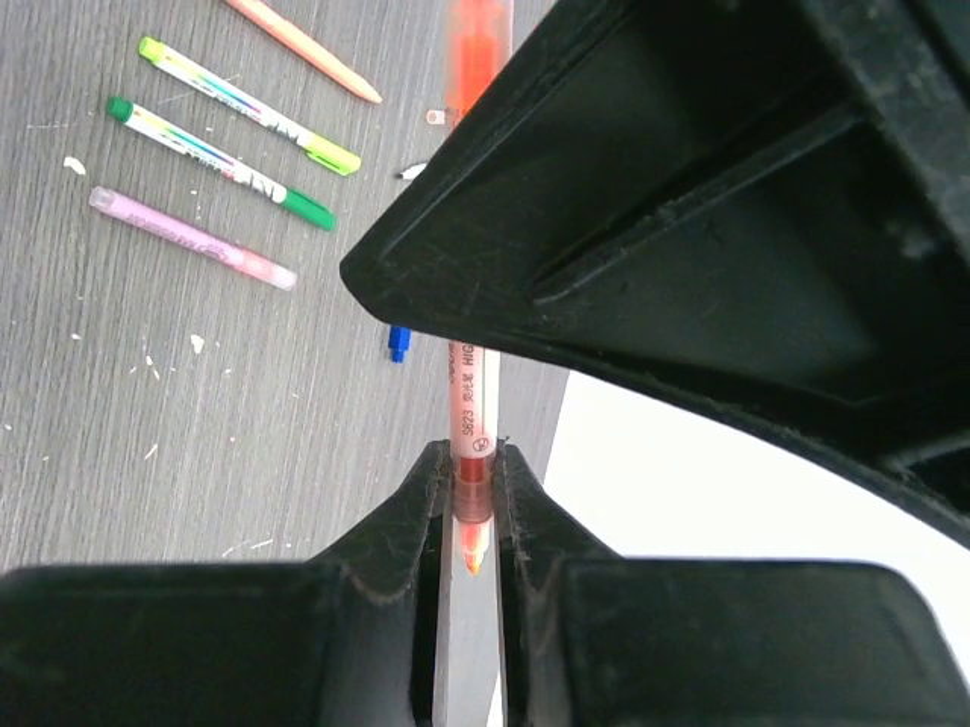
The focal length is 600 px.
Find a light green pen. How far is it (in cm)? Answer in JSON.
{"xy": [325, 152], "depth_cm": 36.9}
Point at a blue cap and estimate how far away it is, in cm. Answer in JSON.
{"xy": [402, 347], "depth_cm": 47.0}
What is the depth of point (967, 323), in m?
0.067
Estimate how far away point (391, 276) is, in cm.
10.1
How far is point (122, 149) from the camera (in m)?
0.283
